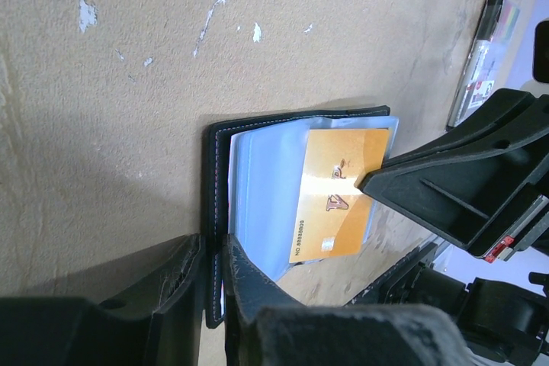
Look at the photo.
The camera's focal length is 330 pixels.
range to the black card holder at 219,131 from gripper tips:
49 mm.
